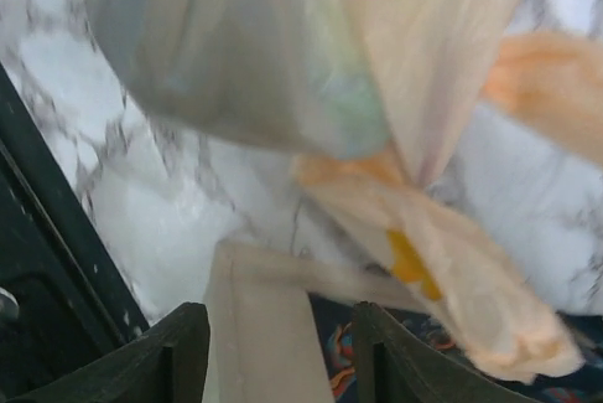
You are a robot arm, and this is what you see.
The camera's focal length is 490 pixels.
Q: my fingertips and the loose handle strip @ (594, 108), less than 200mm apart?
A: Yes
